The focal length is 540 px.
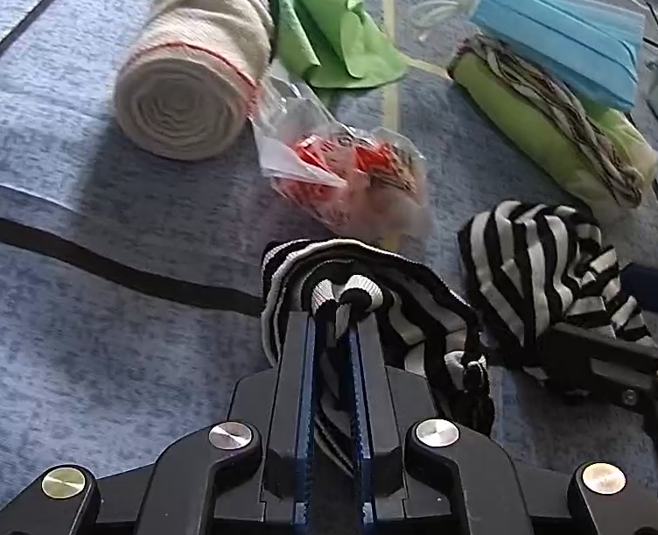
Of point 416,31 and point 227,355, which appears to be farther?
point 416,31

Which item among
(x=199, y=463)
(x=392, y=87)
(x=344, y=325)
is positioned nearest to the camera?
(x=199, y=463)

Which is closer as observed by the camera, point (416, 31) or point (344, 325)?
point (344, 325)

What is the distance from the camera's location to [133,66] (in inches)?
5.71

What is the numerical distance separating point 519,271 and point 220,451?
4.89 inches

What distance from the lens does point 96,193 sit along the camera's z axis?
154mm

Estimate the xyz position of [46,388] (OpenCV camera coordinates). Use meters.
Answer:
(-0.071, 0.033, 0.122)

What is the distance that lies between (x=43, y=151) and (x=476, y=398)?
148 mm

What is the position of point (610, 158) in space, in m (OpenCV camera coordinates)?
(0.125, -0.045, 0.212)

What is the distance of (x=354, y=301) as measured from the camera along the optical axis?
0.12m

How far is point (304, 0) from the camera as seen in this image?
7.85 inches

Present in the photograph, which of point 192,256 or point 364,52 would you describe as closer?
point 192,256

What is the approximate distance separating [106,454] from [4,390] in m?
0.03

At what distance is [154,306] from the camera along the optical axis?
14.4 centimetres

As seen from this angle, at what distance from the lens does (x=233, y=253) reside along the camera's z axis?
16.0cm

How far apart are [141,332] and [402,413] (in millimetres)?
80

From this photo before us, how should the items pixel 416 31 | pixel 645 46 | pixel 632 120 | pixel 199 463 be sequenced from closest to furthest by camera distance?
pixel 199 463
pixel 416 31
pixel 632 120
pixel 645 46

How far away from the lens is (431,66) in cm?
25.9

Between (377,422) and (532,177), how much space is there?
0.18 meters

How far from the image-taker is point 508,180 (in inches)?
8.87

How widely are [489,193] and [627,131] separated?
0.275 feet

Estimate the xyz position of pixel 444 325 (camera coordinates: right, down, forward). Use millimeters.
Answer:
(29, 15, 135)

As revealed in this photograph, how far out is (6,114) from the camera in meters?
0.15
